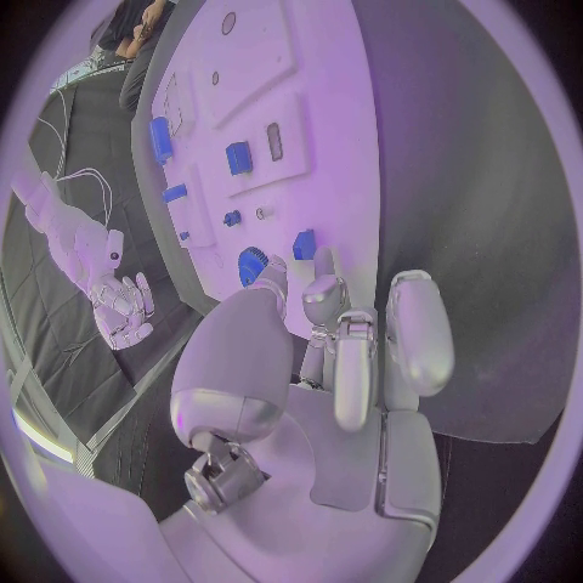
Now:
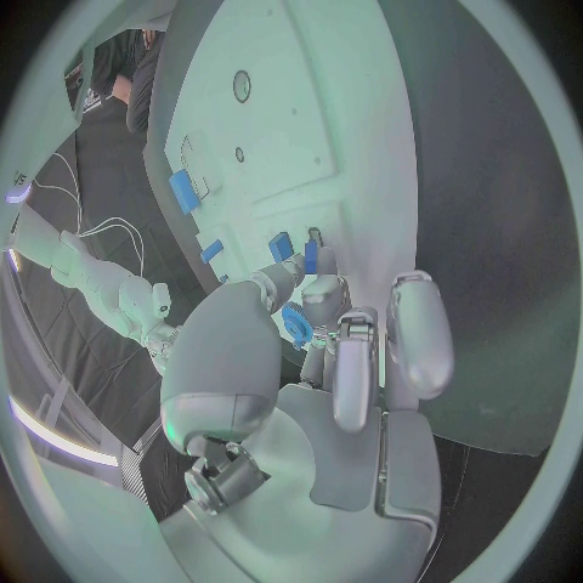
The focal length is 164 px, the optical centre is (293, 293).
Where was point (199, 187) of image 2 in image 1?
[174, 122]
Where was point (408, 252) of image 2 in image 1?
[368, 130]
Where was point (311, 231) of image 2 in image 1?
[269, 129]
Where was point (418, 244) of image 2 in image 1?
[378, 125]
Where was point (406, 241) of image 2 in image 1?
[364, 118]
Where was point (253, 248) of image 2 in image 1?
[214, 183]
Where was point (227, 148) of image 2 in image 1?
[206, 77]
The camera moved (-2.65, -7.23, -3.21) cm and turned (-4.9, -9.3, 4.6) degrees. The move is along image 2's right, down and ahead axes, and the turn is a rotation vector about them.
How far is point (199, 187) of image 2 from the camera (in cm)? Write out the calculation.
In image 1: (174, 122)
Lens distortion: too large to triangulate
Depth by eye ≈ 18.4 cm
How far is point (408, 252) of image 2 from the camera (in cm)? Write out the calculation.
In image 1: (368, 130)
Lens distortion: too large to triangulate
Depth by eye ≈ 9.5 cm
